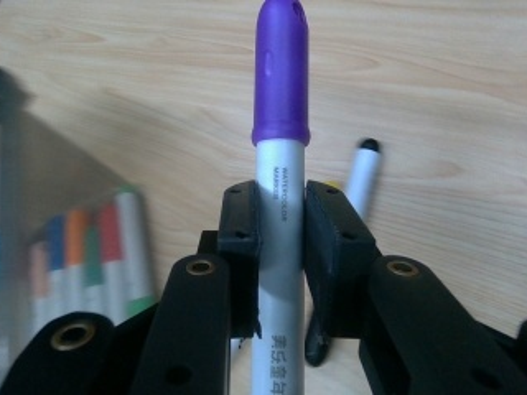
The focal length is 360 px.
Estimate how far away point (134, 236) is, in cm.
25.6
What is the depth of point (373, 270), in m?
0.073
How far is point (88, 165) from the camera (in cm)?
31.8
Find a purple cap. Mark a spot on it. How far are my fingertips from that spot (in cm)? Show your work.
Where the fingertips would meet: at (273, 217), depth ≈ 11.2 cm
Purple cap: at (282, 28), depth ≈ 10.6 cm
Ahead = object depth − fingertip depth = 10.6 − 11.2 = -0.6 cm
Right of the fingertips ≈ 0.2 cm
Down from the fingertips ≈ -5.6 cm
Distance = √(ahead² + right² + down²) = √((-0.6)² + 0.2² + (-5.6)²) = 5.6 cm
